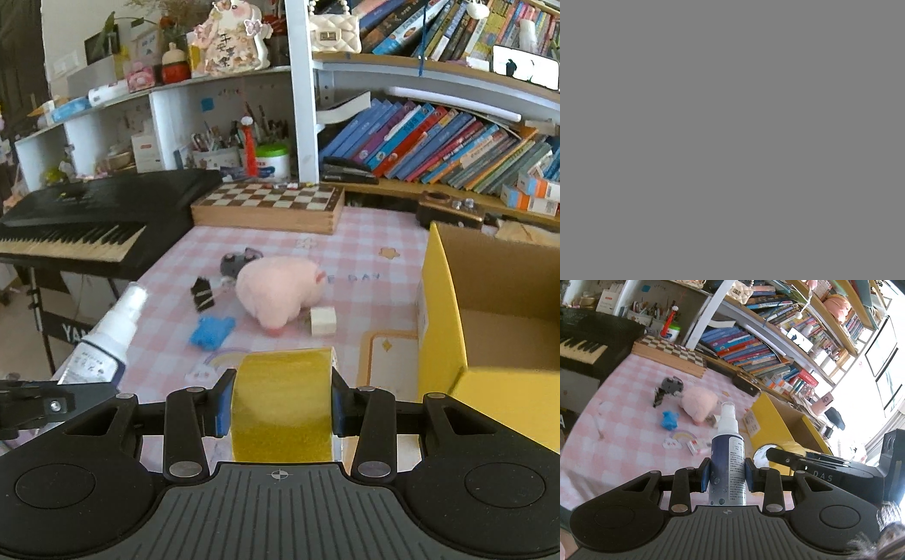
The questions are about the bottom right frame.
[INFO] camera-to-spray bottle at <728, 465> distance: 12.7 cm
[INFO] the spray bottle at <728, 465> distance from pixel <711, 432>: 27.6 cm
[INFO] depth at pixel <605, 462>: 19.9 cm
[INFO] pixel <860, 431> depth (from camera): 205.3 cm
